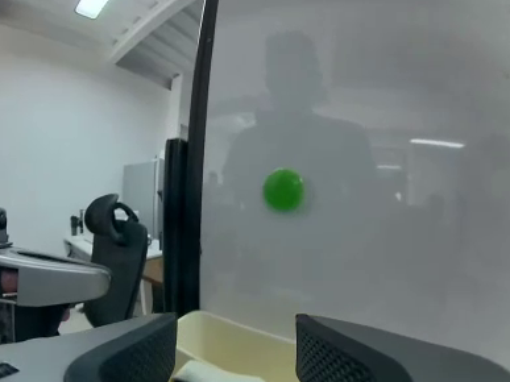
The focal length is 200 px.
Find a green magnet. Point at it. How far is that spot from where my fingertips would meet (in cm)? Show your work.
Where the fingertips would meet: at (227, 308), depth ≈ 10.7 cm
Green magnet: at (283, 187), depth ≈ 13.8 cm
Forward = object depth − fingertip depth = 13.8 − 10.7 = 3.1 cm
Right of the fingertips ≈ 3.8 cm
Down from the fingertips ≈ -7.2 cm
Total distance = √(forward² + right² + down²) = √(3.1² + 3.8² + (-7.2)²) = 8.7 cm
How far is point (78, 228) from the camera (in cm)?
160.1
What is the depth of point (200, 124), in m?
0.181
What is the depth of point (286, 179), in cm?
13.6
